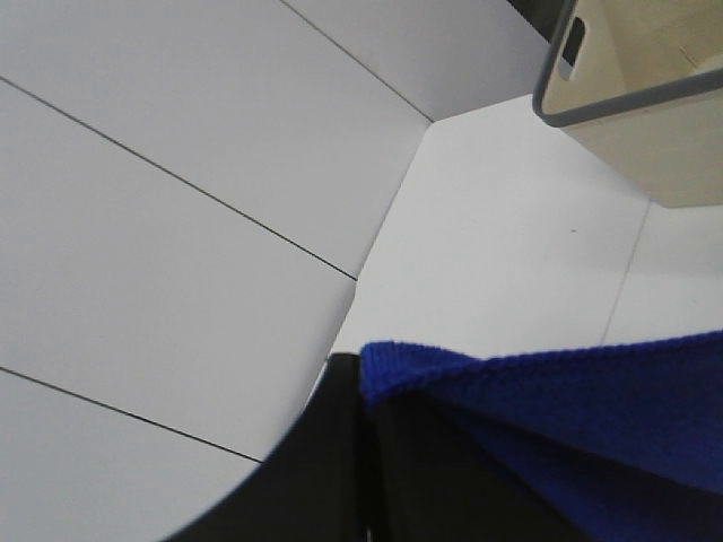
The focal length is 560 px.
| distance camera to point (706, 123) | 19.0 inches. |
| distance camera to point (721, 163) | 21.0 inches. |
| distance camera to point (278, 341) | 41.8 inches. |
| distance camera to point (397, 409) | 3.6 inches. |
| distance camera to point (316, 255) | 43.7 inches. |
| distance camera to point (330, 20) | 43.5 inches. |
